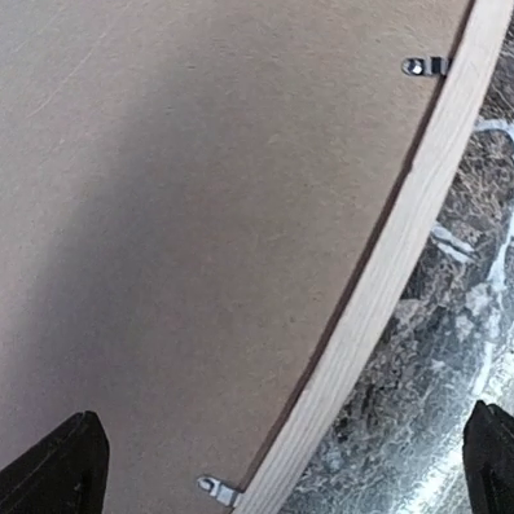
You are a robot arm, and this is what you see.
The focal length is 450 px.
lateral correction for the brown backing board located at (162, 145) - Left.
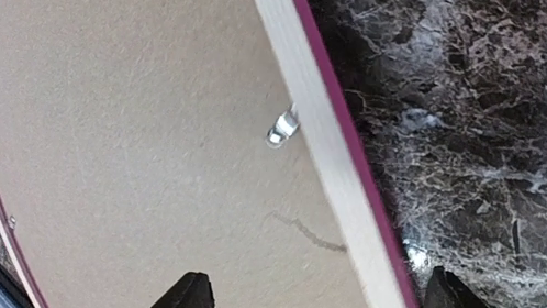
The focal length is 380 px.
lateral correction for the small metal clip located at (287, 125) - Left.
